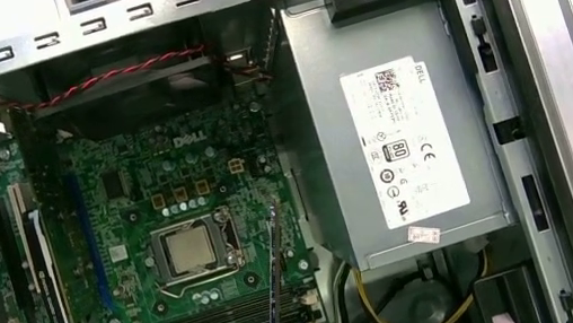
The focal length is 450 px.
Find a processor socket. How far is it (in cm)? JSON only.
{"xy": [196, 249], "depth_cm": 35.1}
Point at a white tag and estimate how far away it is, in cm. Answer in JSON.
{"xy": [397, 115], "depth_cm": 21.8}
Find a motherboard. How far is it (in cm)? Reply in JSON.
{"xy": [131, 245], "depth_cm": 35.5}
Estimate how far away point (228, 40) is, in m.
0.262
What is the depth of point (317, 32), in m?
0.220
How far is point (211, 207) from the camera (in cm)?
35.5
